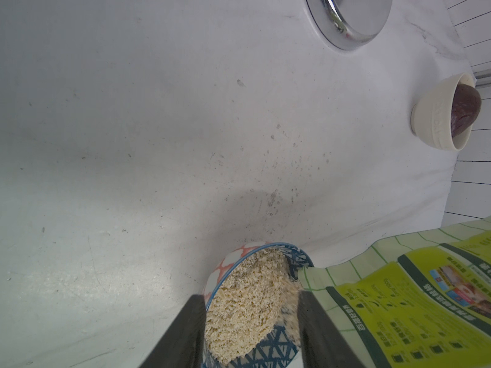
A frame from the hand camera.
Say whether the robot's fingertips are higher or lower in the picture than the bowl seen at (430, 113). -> lower
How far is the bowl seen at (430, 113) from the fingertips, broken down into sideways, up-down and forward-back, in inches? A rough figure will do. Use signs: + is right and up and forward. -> (12, 1, 11)
